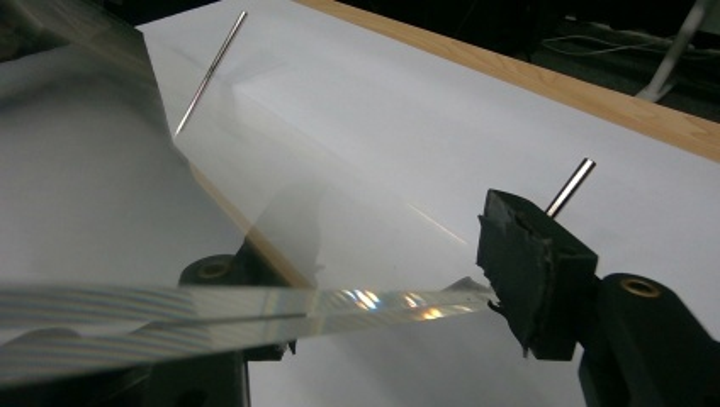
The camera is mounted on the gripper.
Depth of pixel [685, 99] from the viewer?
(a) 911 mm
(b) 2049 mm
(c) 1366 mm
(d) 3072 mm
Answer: (c)
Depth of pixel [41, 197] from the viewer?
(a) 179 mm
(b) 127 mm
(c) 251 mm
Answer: (c)
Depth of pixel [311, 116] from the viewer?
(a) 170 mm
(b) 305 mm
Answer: (b)
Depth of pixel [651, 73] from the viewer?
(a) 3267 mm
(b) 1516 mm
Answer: (b)
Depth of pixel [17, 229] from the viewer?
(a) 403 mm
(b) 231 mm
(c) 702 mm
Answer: (b)
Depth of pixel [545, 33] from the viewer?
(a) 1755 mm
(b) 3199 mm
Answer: (a)
